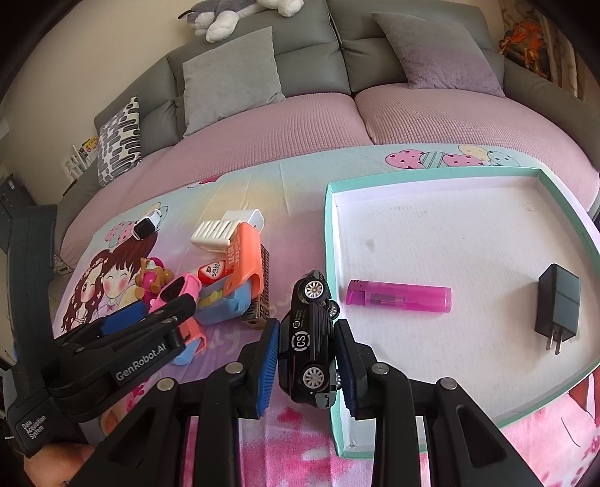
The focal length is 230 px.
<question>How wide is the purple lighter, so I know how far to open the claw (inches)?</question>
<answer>~0.7 in</answer>
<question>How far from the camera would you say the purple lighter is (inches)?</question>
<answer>~6.1 in</answer>
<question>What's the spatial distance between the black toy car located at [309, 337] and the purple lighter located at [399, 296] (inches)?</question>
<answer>~3.3 in</answer>
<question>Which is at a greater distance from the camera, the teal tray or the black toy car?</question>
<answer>the teal tray</answer>
